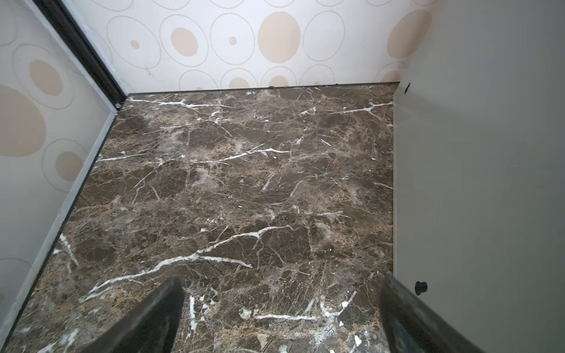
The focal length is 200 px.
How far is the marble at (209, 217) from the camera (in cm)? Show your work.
Actual size ≈ 55.4 cm
Edges: (69, 217), (392, 218)
Size in pixels = √((392 - 69)² + (218 - 217)²) = 323 px
Depth = focal length · actual size / size in pixels = 200 · 55.4 / 323 = 34.3 cm
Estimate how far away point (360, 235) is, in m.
0.33
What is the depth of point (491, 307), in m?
0.15
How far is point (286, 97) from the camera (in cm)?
51.4
